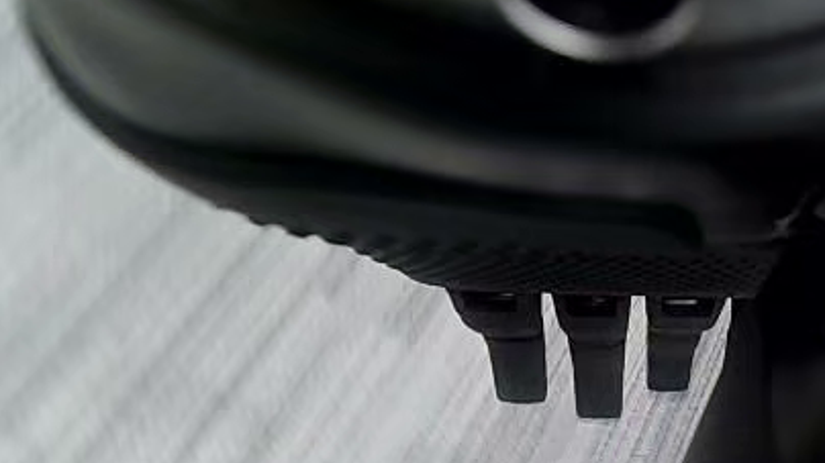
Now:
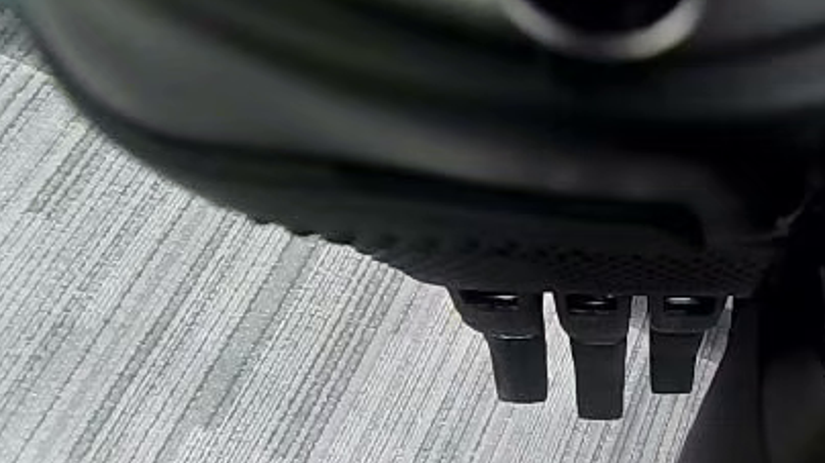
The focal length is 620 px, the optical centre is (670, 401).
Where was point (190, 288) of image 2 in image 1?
hidden
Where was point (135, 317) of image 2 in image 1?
hidden
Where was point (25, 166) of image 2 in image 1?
hidden
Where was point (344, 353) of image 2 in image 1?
hidden
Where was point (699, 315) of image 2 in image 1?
on the gripper
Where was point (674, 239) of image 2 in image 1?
on the gripper
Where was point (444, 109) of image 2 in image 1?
on the gripper
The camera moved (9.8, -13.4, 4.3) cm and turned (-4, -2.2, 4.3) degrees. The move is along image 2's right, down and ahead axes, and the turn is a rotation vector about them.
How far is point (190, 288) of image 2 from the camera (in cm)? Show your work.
Match in image 1: hidden, so can't triangulate
Depth ~ 55.4 cm
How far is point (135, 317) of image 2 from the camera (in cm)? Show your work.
Match in image 1: hidden, so can't triangulate
Depth ~ 53.8 cm
